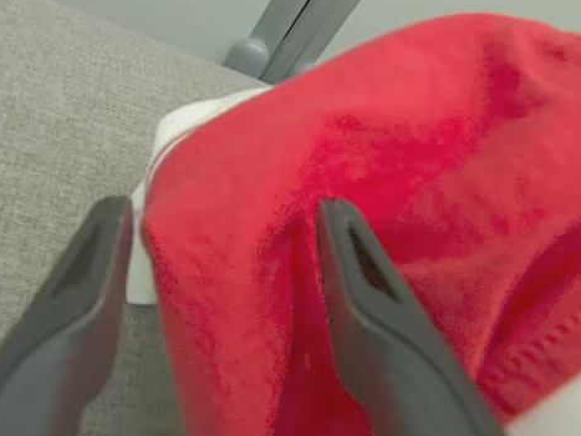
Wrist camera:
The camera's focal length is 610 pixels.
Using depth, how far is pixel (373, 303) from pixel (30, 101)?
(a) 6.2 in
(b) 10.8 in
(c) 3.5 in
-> (a)
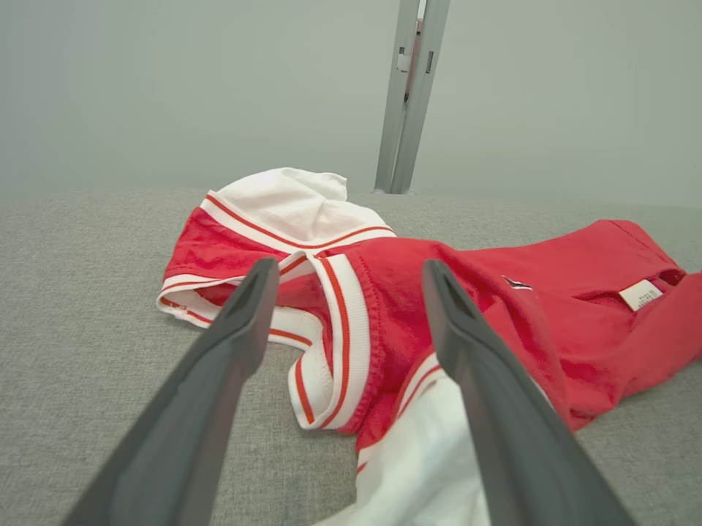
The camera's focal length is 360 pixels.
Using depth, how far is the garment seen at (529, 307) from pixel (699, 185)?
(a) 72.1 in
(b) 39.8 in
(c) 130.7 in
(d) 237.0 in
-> (b)
